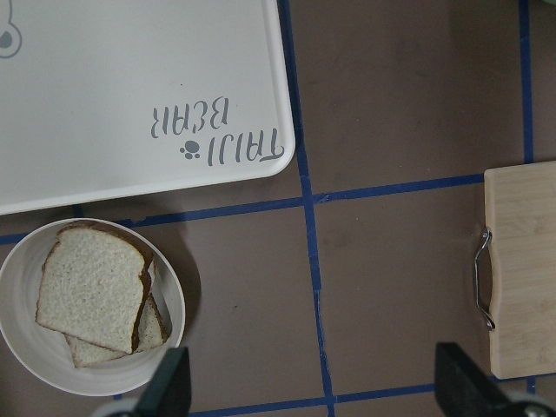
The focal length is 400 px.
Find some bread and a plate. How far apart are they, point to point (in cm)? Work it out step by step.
Bread: at (95, 282), depth ≈ 40.5 cm
Plate: at (39, 347), depth ≈ 43.6 cm
Difference across the image ≈ 10.8 cm
Depth difference = 43.6 − 40.5 = 3.1 cm
Straight-line distance = √(difference across the image² + depth difference²) = √(10.8² + 3.1²) = 11.2 cm
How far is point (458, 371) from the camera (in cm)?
12.6
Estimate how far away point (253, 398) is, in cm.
46.8
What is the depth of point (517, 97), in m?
0.413
